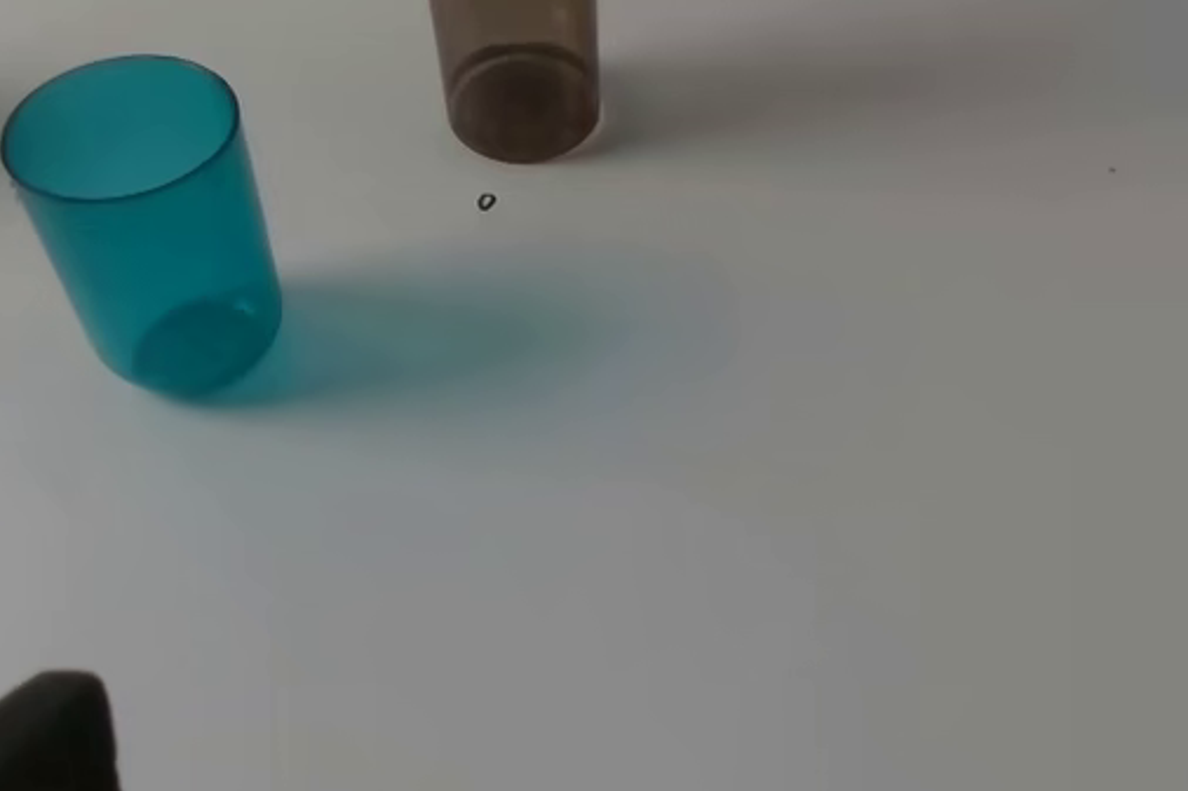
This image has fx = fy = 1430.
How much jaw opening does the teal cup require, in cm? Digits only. 6.4
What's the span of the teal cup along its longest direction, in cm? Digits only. 11.1
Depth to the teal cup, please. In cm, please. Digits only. 42.1
